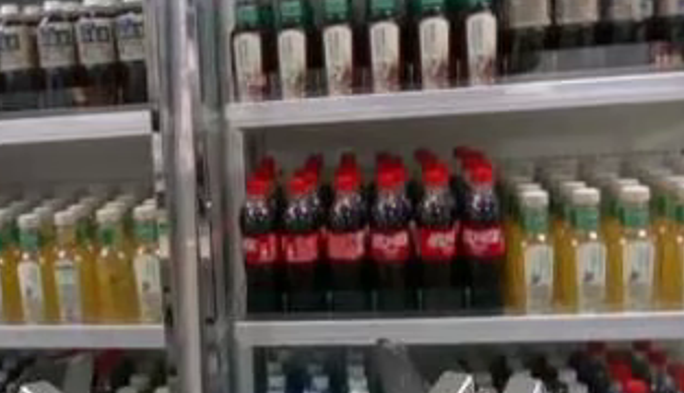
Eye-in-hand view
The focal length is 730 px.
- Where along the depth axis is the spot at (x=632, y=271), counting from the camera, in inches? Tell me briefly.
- In camera coordinates, the spot at (x=632, y=271) has a depth of 46.0 inches.
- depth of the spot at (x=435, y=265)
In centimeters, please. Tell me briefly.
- The spot at (x=435, y=265) sits 117.5 centimeters from the camera.
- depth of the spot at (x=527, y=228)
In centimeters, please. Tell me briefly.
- In camera coordinates, the spot at (x=527, y=228) has a depth of 116.8 centimeters.
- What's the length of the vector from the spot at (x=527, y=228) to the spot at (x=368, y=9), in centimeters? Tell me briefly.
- A string stretched from the spot at (x=527, y=228) to the spot at (x=368, y=9) would measure 42.4 centimeters.
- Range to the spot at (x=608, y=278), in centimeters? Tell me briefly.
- From where the picture was taken, the spot at (x=608, y=278) is about 118.1 centimeters away.
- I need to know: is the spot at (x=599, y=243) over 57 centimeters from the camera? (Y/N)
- Y
